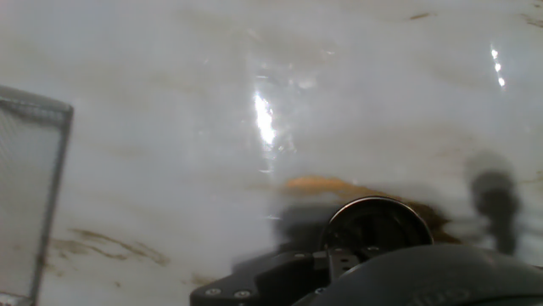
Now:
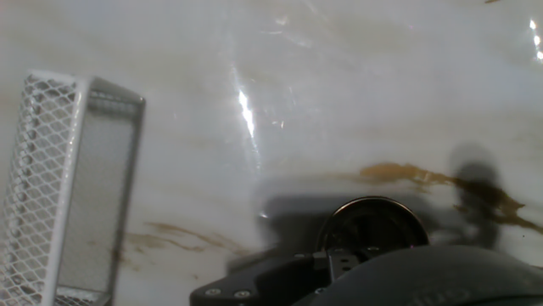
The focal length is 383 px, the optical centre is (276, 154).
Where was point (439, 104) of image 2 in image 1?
[364, 119]
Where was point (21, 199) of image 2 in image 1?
out of view
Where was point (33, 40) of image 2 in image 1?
out of view
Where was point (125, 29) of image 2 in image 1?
[57, 39]
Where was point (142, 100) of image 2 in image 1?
[70, 109]
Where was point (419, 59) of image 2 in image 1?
[345, 73]
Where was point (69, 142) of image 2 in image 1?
out of view
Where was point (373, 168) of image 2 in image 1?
[298, 180]
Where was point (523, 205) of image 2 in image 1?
[446, 220]
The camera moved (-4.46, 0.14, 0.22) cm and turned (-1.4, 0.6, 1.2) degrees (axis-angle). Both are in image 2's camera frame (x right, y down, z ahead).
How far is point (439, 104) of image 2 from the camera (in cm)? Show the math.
Same point in image 1: (364, 119)
Lens distortion: small
With the camera's turn undone = (364, 119) rotated by (1.4, -0.6, -1.2) degrees = (359, 108)
Disparity in x = 359 − 439 = -80 px
Pixels from centre = 359 − 276 = 83 px
Depth = (focal length × move right − pixels from centre × move ahead) / disparity = (383 × (-4.46) − 83 × 0.22) / (-80) = (-1708.18 − 18.26) / (-80) = -1726.44 / (-80) = 21.6 cm
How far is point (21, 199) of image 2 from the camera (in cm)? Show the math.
Same point in image 1: out of view, so can't triangulate
Depth ≈ 21.3 cm
